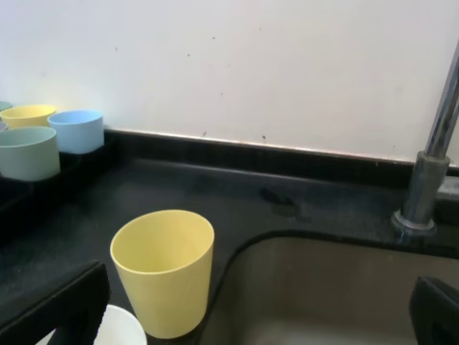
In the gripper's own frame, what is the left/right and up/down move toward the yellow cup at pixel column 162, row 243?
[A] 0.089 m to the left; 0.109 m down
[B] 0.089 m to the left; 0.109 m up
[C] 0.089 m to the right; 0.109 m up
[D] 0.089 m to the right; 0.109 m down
A
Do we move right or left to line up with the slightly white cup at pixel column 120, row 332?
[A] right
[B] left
B
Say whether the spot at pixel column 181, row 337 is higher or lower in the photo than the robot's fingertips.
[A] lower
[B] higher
A
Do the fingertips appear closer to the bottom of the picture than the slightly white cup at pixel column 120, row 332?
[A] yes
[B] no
B
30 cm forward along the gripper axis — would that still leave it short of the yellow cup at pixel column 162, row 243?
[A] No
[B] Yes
A
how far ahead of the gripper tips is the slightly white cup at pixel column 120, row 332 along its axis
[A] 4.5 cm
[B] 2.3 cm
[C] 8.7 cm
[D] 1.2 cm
C
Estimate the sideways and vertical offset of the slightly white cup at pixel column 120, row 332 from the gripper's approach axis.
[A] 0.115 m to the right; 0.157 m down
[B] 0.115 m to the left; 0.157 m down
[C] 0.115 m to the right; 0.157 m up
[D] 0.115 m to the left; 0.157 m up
B
